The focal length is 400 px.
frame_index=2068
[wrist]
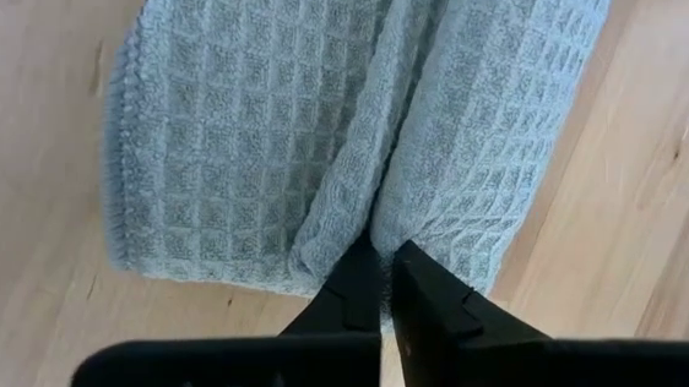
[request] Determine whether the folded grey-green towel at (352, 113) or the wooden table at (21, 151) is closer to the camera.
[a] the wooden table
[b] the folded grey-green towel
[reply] [a] the wooden table
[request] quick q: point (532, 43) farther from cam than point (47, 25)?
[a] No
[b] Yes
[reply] [b] Yes
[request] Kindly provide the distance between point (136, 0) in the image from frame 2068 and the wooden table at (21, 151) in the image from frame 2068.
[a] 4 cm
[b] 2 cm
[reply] [a] 4 cm
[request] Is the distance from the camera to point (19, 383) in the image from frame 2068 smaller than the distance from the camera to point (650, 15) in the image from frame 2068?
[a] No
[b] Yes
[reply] [b] Yes
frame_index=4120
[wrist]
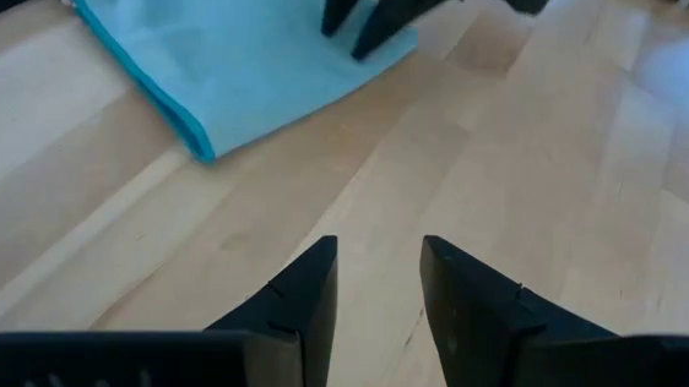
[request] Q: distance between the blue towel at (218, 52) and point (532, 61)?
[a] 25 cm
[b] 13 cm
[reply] [a] 25 cm
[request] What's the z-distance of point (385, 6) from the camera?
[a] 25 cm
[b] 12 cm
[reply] [a] 25 cm
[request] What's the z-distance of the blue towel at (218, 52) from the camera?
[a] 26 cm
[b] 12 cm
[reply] [a] 26 cm
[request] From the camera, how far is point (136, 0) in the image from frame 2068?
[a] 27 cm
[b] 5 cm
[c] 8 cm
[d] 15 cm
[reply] [c] 8 cm
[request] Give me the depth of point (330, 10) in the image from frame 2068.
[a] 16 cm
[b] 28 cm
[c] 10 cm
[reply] [c] 10 cm
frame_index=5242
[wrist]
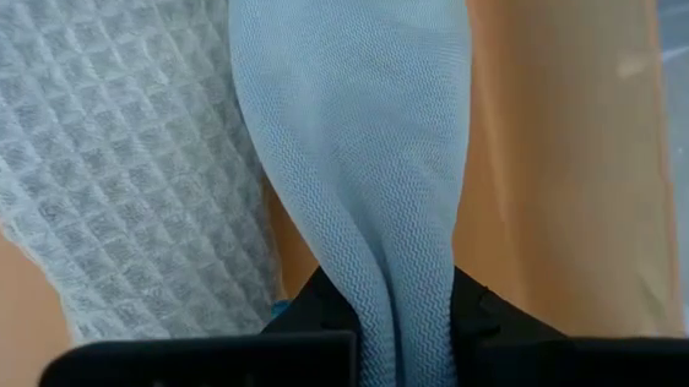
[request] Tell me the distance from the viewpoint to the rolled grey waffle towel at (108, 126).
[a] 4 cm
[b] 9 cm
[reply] [b] 9 cm
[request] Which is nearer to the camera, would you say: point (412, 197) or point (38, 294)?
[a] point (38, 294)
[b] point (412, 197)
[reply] [b] point (412, 197)
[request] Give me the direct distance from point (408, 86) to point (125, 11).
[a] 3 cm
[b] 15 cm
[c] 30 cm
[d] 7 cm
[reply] [d] 7 cm
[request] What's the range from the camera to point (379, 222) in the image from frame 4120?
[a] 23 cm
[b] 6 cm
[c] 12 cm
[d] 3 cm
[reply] [a] 23 cm
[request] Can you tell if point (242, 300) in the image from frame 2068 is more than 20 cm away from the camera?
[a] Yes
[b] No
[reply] [b] No
